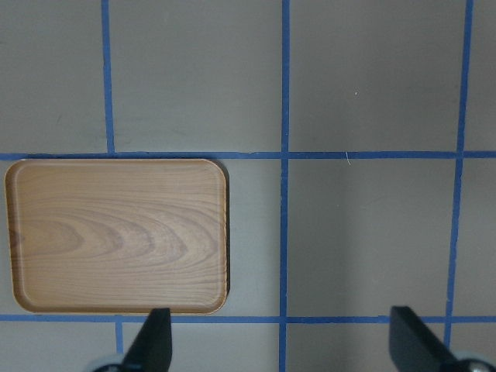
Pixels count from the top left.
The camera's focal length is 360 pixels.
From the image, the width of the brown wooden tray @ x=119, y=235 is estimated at 0.308 m.
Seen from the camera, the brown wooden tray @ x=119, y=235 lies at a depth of 0.513 m.
